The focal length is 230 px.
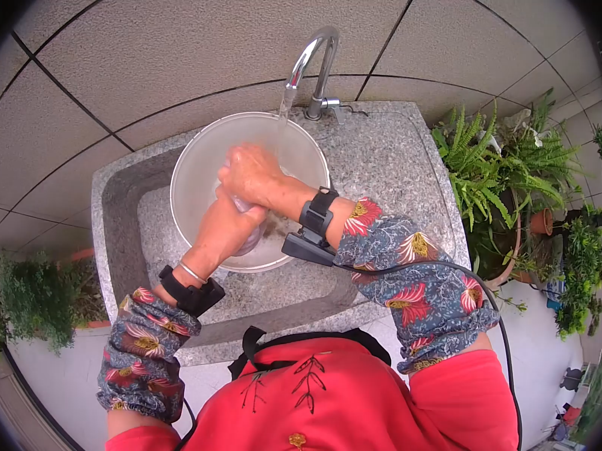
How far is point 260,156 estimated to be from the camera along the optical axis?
30.6 centimetres

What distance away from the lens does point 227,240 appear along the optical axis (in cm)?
28.7

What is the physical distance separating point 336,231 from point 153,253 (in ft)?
2.069

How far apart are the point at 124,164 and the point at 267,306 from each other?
0.569m

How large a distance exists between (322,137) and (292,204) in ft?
1.044

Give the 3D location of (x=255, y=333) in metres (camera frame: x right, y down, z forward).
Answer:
(-0.077, 0.181, 0.357)

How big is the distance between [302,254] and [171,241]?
0.532 m

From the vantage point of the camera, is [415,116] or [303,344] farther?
[415,116]

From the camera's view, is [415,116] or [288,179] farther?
[415,116]

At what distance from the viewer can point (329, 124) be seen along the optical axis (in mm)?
529

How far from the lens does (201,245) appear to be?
28.1 centimetres

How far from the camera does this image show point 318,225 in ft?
0.864

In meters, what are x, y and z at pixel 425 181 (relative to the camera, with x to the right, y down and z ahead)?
(0.332, -0.122, 0.550)

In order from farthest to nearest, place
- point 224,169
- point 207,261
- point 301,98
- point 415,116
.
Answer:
point 415,116 → point 301,98 → point 224,169 → point 207,261

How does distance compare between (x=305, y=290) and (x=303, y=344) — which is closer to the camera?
(x=303, y=344)

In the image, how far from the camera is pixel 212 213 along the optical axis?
30.9 cm

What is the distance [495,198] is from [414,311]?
1.902 ft

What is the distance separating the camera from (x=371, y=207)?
250 millimetres

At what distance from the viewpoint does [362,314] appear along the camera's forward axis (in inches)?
18.60

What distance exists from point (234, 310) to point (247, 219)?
17.29 inches

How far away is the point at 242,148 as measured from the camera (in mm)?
299

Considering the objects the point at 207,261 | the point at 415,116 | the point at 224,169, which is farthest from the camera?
the point at 415,116

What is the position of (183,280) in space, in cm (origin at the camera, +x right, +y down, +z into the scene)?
(-14.5, 6.7, 25.6)
